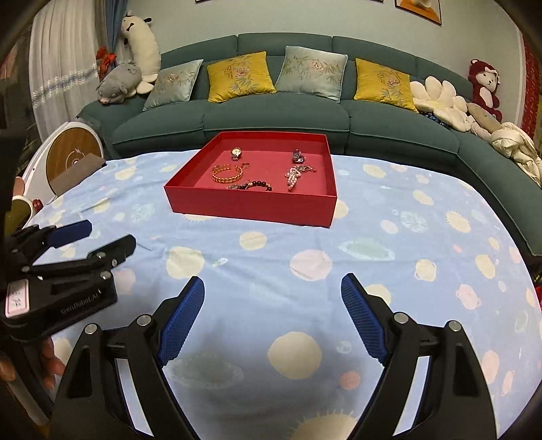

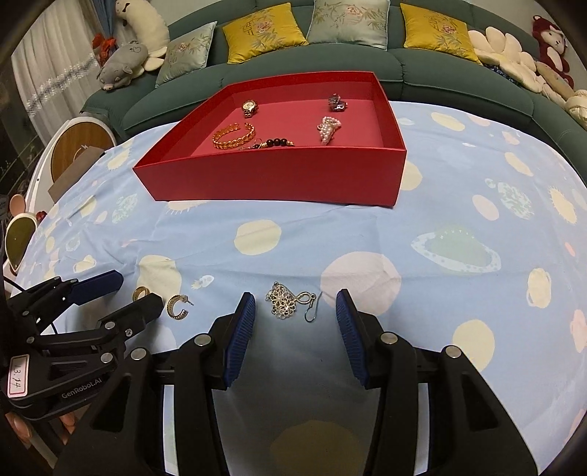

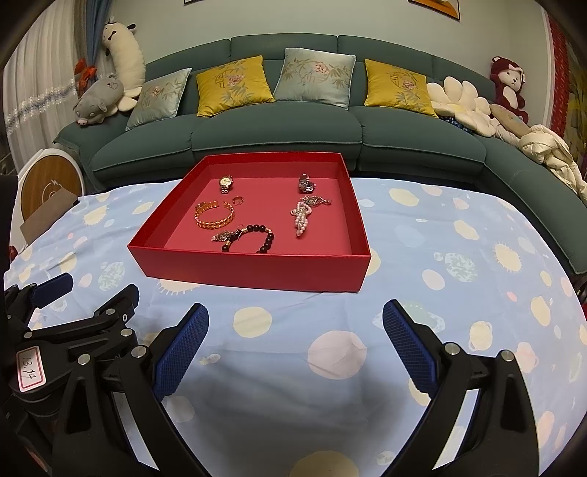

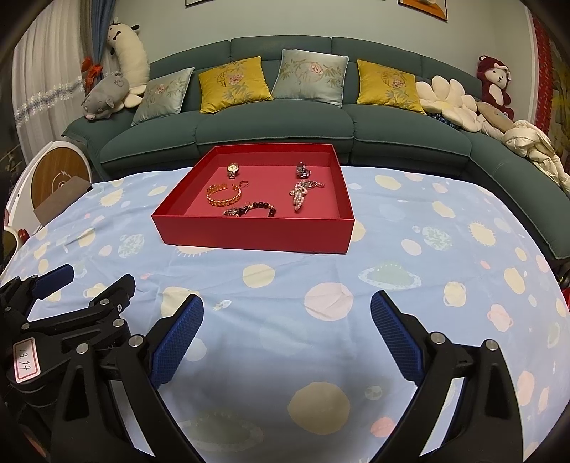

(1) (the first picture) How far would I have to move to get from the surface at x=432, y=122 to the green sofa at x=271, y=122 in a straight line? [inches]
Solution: 36.3 inches
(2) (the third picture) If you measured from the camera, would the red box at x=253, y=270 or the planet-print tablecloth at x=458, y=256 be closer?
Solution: the red box
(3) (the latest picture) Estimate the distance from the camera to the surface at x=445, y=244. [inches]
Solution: 9.8 inches
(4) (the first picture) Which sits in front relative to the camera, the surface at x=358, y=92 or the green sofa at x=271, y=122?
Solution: the green sofa at x=271, y=122
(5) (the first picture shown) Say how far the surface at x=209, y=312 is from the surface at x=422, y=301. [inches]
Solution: 9.2 inches
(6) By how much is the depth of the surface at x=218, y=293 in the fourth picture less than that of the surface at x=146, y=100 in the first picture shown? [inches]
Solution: 38.8 inches
